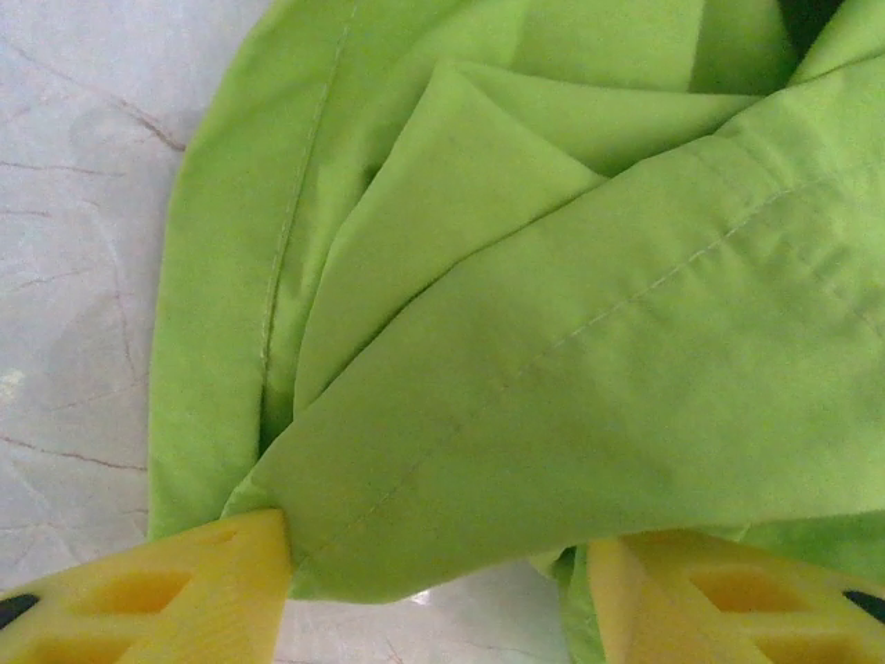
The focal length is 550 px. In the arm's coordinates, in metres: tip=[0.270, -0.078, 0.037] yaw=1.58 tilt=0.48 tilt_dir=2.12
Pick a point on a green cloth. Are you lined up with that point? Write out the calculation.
Green cloth: pixel (523, 270)
Where the gripper would land: (439, 539)
Error right in the picture ≈ 0.010 m
Error up in the picture ≈ 0.046 m
Picture right, in the arm's axes = (cos(yaw), sin(yaw)) = (cos(1.58), sin(1.58)) = (-0.009, 1.000)
Picture up, in the arm's axes = (-sin(yaw), cos(yaw)) = (-1.000, -0.009)
Move = error right * picture right + error up * picture up = 0.010 * (-0.009, 1.000) + 0.046 * (-1.000, -0.009) = (-0.046, 0.010) m
New position = tip + move = (0.270, -0.078) + (-0.046, 0.010) = (0.224, -0.068) m
Length of the move = sqrt((-0.046)^2 + 0.010^2) = 0.047 m
Lined up (within 0.02 m)? 0.047 >= 0.02, so no
